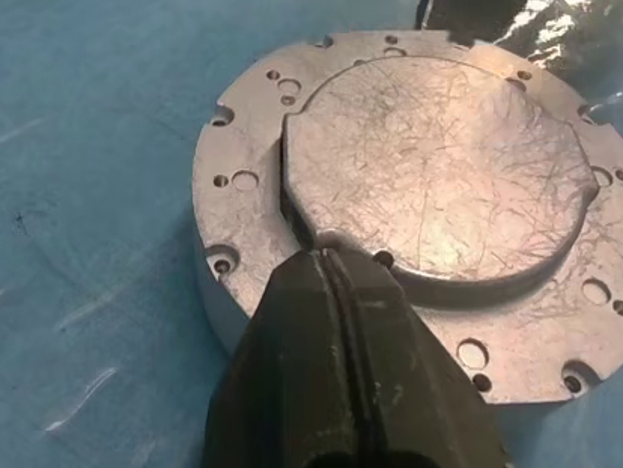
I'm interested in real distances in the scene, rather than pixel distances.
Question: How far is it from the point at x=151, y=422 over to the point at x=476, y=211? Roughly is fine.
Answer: ~8 centimeters

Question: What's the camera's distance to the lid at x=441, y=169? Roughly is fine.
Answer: ~12 centimeters

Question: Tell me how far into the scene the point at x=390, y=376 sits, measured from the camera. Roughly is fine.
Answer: ~7 centimeters

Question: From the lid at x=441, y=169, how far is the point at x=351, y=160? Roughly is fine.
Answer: ~2 centimeters

